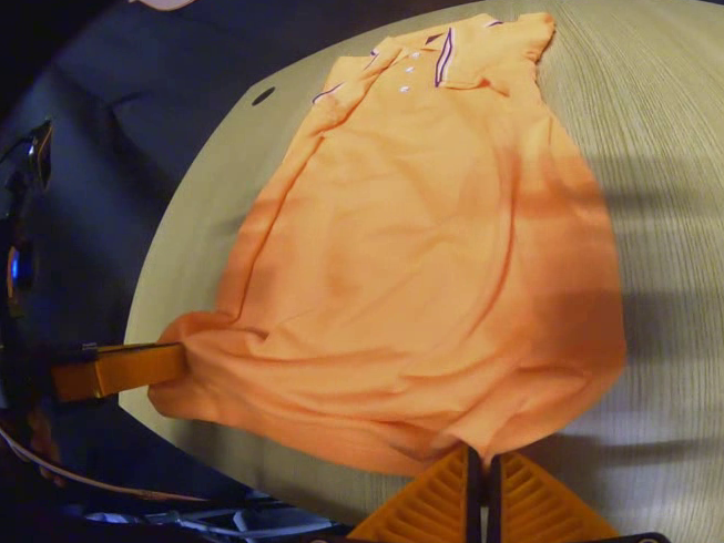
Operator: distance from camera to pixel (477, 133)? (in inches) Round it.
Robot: Roughly 9 inches
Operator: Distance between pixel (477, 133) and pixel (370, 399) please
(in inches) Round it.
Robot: Roughly 8 inches
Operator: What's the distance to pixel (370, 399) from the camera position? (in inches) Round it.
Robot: Roughly 7 inches
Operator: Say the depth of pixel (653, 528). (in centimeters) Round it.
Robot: Roughly 7 centimeters
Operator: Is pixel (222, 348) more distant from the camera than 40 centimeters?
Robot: No
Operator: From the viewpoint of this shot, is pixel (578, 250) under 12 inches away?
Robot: Yes
